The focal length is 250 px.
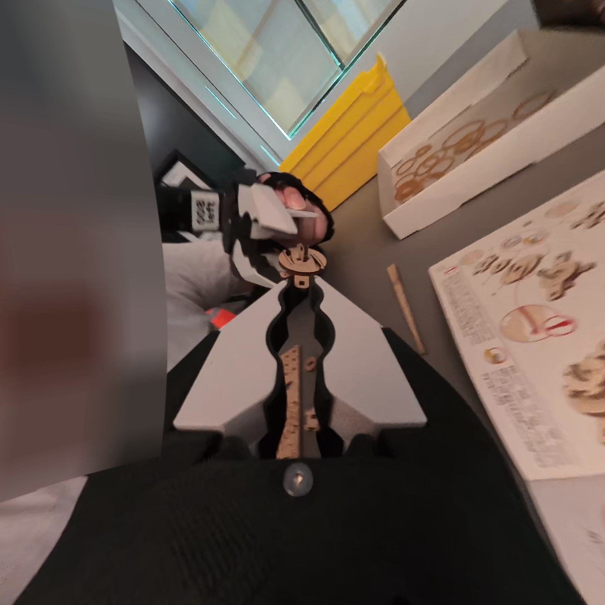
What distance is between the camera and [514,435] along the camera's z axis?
0.353 feet

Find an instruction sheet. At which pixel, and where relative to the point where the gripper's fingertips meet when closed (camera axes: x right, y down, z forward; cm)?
(523, 327), offset (10.9, 2.5, -3.0)

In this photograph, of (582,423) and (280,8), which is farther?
(280,8)

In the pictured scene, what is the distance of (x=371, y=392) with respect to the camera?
0.237 feet

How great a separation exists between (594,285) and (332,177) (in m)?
0.371

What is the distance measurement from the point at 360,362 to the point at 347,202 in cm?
40.6

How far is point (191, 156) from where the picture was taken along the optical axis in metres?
1.250

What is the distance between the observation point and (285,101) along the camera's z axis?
7.681 feet

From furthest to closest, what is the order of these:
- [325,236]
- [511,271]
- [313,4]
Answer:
1. [313,4]
2. [325,236]
3. [511,271]

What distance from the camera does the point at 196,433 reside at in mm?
62

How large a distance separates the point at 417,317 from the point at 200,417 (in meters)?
0.172

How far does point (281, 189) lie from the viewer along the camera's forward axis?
0.754 feet

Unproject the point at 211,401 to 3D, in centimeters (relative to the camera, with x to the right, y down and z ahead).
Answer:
(-2.5, 2.7, 6.9)

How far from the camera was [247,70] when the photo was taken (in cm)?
221.4

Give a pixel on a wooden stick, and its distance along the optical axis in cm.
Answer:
(406,308), 20.1 cm

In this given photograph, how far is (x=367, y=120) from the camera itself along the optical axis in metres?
0.351

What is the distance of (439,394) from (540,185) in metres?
0.202

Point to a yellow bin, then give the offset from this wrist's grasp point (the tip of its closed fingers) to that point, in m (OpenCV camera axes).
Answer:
(343,137), offset (0.062, -0.227, 0.217)

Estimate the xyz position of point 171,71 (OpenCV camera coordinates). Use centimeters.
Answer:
(-105.2, -185.1, 203.6)

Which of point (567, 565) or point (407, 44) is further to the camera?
point (407, 44)
